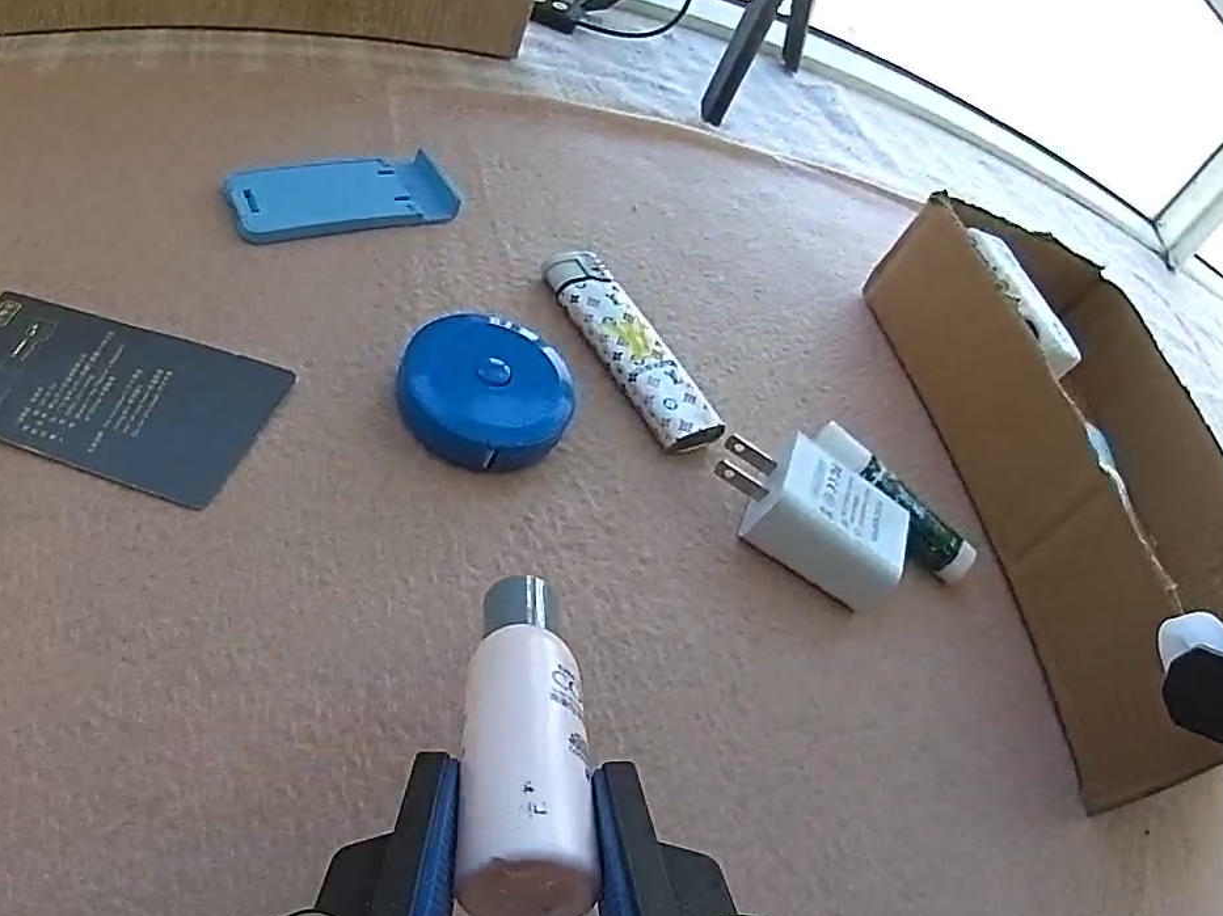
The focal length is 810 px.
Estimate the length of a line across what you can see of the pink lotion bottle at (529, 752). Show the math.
Actual span ~ 1.9 cm
Endpoints: (462, 752), (587, 752)
Span in pixels = 587 - 462 = 125 px
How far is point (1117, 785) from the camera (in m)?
0.220
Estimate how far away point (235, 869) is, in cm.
14.8
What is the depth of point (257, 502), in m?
0.191
